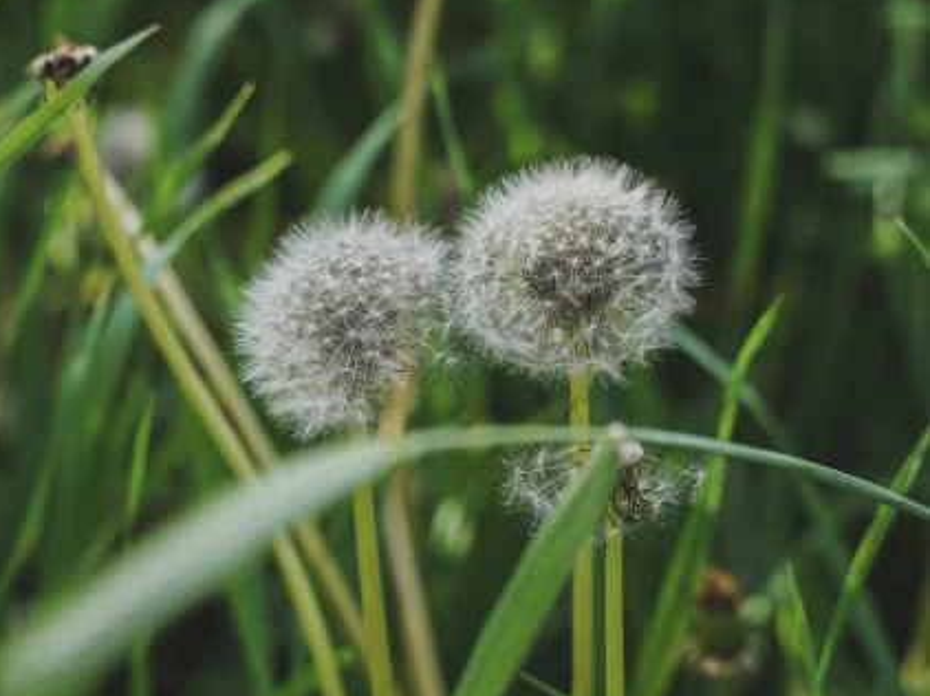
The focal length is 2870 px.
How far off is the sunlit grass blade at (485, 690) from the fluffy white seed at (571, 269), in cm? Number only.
8.6

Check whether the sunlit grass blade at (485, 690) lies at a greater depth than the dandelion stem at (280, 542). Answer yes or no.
no

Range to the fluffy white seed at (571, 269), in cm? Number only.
51.3

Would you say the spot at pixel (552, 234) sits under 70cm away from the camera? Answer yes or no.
yes

